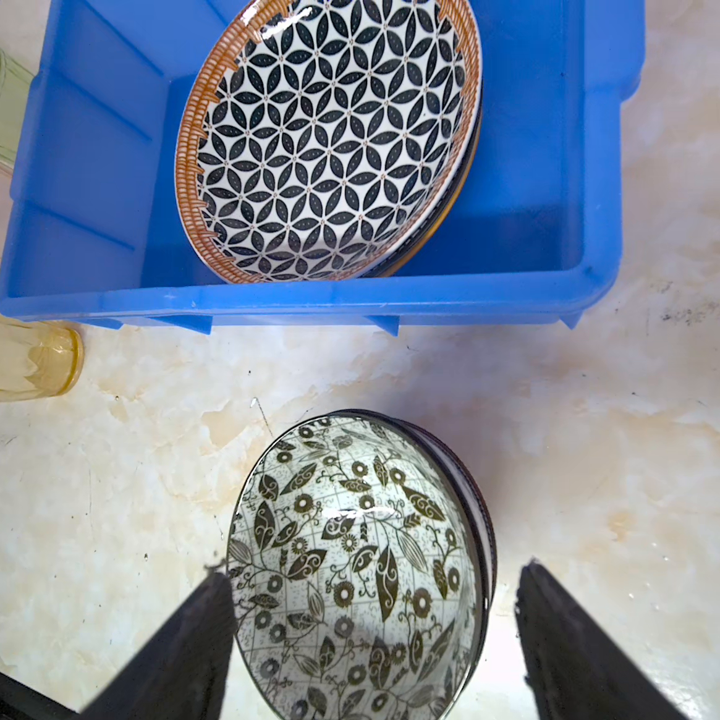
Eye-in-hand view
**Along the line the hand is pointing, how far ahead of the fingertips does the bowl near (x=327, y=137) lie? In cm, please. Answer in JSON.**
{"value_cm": 24.7}

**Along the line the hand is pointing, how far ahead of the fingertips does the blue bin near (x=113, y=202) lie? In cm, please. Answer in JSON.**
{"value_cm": 29.4}

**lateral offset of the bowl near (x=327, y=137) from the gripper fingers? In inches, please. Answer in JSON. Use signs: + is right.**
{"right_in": -1.1}

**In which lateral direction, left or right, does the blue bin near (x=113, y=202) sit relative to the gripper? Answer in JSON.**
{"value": "left"}

